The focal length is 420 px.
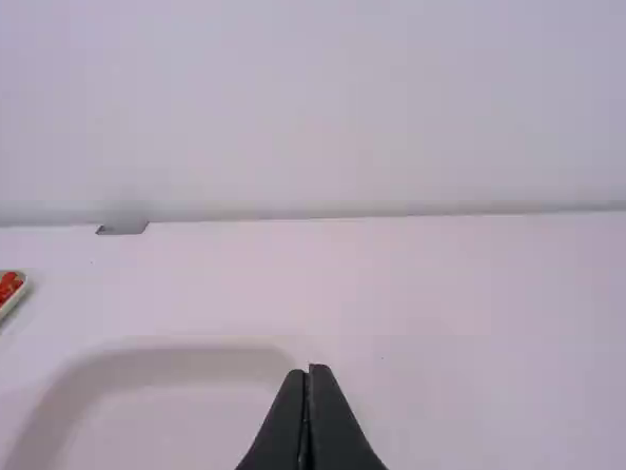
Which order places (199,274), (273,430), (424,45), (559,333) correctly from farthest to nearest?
(424,45) → (199,274) → (559,333) → (273,430)

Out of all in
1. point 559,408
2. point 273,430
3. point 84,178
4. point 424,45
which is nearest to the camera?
point 273,430

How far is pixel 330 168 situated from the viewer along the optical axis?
0.569 meters

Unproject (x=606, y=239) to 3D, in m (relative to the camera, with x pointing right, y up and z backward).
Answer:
(0.372, -0.006, -0.525)

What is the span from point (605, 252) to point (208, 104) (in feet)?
1.705

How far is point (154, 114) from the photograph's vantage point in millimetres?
525

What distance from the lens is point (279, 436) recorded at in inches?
2.48

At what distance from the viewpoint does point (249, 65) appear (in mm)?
502

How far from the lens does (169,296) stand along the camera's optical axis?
0.432 metres

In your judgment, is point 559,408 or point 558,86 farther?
point 558,86

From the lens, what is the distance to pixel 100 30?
1.565 feet

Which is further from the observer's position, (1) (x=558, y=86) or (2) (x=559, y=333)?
(1) (x=558, y=86)

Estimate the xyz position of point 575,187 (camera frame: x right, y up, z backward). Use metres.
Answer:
(0.378, 0.069, -0.595)

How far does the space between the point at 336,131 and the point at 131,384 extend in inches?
14.97

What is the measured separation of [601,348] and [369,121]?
354 mm

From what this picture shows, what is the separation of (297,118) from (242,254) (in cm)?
18.9

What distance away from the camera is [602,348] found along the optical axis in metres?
0.363

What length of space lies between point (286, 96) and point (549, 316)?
385mm

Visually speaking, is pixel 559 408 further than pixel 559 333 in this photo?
No

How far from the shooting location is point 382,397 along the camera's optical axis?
1.051 feet

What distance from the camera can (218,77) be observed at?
507 millimetres

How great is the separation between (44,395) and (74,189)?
370 mm

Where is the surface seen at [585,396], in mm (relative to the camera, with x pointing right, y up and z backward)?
(211, -126, -319)
